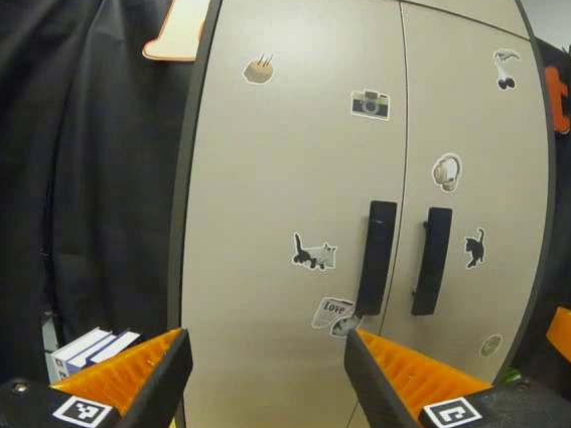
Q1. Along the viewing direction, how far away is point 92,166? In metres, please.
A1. Maybe 0.660 m.

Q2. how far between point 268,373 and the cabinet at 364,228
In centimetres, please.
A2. approx 24.1 cm

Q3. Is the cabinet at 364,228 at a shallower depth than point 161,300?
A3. Yep.

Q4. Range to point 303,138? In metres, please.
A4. Looks like 0.350 m.

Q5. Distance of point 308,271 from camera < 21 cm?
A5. Nope.

